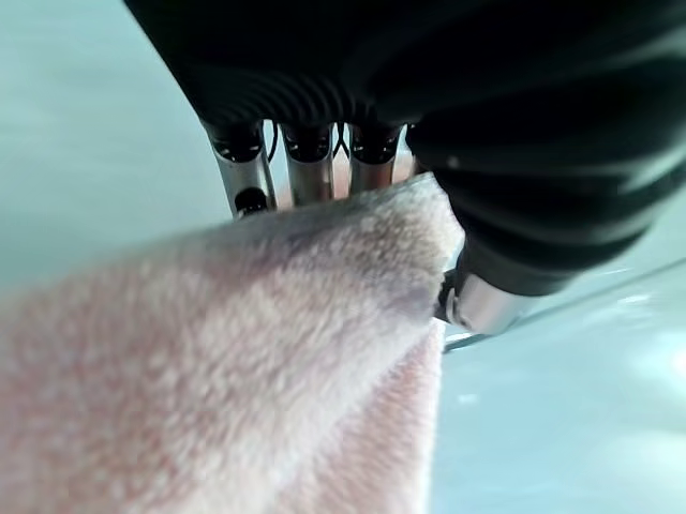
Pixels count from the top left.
**Question:** Does the camera see the point at 212,446 at a greater distance than the point at 16,326?
**Answer:** Yep.

**Question:** Tell me the distance from the camera to the point at 48,396. Give it in centimeters.
**Answer:** 10.1 cm.

**Question:** Tell me the distance from the viewpoint to the point at 47,489. Give it in centimeters.
**Answer:** 9.5 cm.

**Question:** Could you check which is nearer to the camera, the point at 212,342 or the point at 363,92?
**Answer:** The point at 363,92.

**Question:** how far between the point at 16,326 and the point at 48,396
Give it in centimeters.
**Answer:** 2.3 cm.

